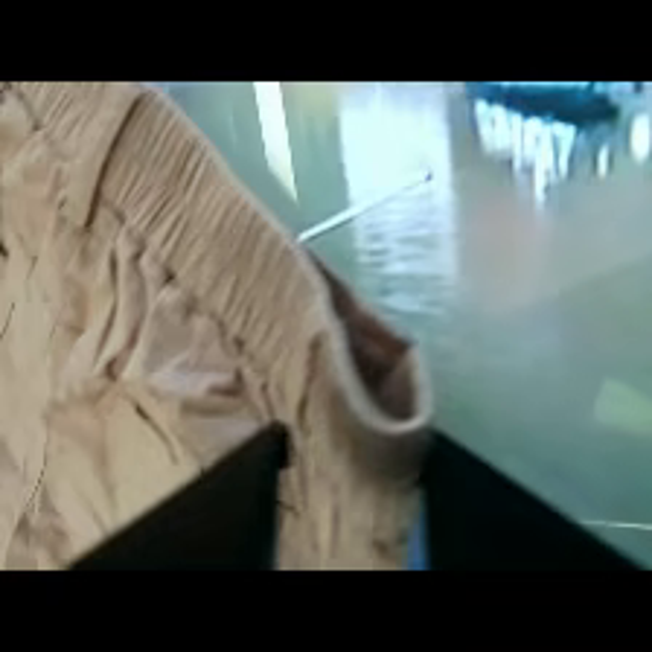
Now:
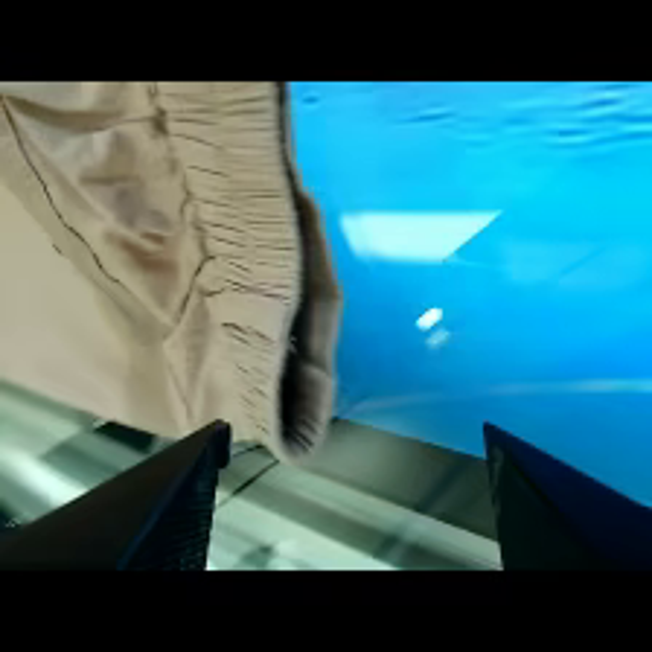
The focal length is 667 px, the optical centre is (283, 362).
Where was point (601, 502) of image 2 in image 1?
on the gripper
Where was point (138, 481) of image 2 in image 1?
on the gripper
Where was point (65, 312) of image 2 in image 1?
out of view
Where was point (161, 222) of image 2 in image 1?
out of view
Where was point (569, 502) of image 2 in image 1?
on the gripper
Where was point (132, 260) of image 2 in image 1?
out of view
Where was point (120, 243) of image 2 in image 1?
out of view
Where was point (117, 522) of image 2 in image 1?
on the gripper
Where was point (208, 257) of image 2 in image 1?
out of view
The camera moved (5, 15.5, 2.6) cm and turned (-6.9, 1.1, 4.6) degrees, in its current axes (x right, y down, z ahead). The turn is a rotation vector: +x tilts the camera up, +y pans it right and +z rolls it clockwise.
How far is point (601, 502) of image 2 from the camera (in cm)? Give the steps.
Same point in image 1: it moves with the camera, so can't triangulate
Depth ≈ 12.2 cm
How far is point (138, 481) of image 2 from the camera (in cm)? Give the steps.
Same point in image 1: it moves with the camera, so can't triangulate
Depth ≈ 13.1 cm
